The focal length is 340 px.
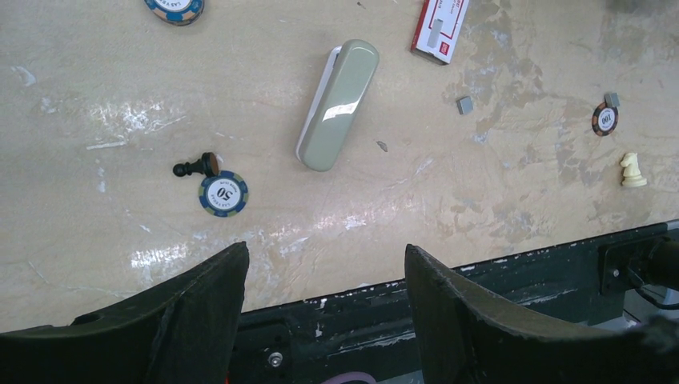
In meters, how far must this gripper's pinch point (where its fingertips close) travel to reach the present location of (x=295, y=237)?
0.175

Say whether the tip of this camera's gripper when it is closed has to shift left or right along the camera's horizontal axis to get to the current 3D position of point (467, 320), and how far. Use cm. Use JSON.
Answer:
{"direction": "right", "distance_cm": 3.6}

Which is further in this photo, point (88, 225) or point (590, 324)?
point (590, 324)

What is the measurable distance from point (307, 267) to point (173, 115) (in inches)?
6.89

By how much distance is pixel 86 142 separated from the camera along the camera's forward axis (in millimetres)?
255

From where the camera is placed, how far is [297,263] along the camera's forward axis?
12.76 inches

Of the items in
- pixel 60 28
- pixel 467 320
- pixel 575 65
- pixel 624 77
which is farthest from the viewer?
pixel 624 77

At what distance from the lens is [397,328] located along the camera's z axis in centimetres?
36.7

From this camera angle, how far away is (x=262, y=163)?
0.297 metres

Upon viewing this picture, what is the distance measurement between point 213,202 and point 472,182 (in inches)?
10.24

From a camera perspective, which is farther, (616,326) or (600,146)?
(616,326)

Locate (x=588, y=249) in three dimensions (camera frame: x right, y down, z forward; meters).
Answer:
(0.316, 0.070, 0.441)

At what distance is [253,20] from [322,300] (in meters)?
0.256

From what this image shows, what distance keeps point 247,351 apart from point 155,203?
0.514 feet

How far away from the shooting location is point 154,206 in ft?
0.909

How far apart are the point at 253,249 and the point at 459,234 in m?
0.218

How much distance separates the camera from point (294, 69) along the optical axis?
0.291 meters

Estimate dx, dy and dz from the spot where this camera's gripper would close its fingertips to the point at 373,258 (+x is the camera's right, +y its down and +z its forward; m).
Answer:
(0.037, 0.039, 0.200)

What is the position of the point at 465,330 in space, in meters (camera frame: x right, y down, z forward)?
(0.028, 0.031, 0.079)

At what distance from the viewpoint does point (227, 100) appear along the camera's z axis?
27.9 centimetres

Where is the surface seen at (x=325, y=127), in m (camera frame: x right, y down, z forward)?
(-0.015, -0.052, 0.264)

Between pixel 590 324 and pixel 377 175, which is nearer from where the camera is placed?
pixel 377 175

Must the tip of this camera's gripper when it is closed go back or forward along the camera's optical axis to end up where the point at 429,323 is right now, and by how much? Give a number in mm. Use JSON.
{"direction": "back", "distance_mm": 39}

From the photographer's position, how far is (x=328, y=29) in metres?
0.293

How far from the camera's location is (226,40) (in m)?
0.271

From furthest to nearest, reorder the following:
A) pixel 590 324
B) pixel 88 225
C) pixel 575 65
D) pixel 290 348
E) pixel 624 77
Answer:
pixel 590 324 > pixel 624 77 > pixel 575 65 > pixel 290 348 > pixel 88 225

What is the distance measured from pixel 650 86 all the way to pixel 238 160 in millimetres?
501
